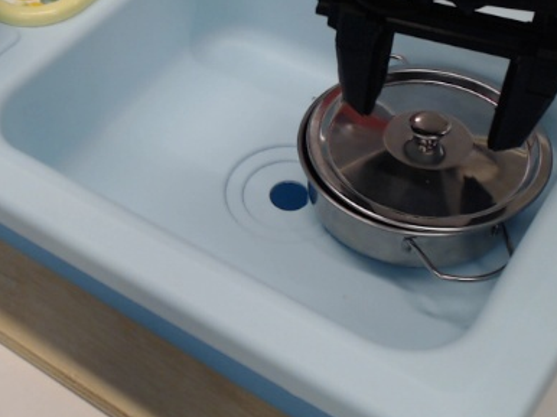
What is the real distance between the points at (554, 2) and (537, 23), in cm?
2.1
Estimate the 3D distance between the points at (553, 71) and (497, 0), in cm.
3.1
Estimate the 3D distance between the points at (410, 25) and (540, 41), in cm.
4.4
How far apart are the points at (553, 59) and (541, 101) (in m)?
0.019
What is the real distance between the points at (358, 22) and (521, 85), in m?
0.060
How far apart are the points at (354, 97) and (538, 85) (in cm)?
6.8
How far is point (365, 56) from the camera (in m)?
0.316
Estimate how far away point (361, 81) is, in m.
0.325
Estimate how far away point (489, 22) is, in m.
0.304
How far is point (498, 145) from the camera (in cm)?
32.4
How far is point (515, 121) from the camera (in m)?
0.312
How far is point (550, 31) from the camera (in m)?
0.291
